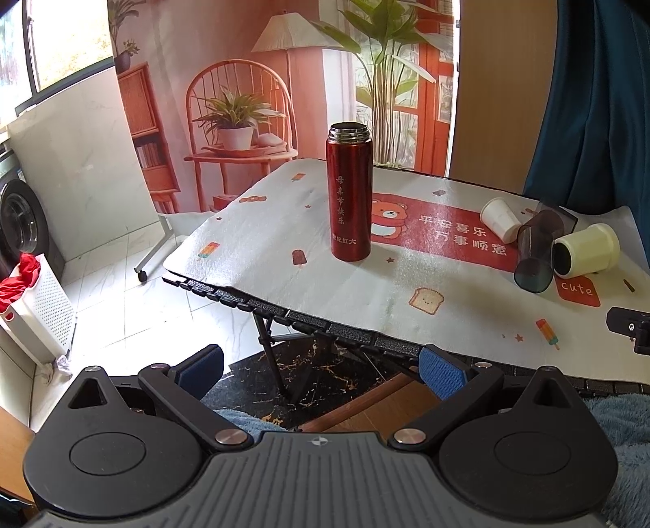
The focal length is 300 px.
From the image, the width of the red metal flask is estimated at 2.3 in.
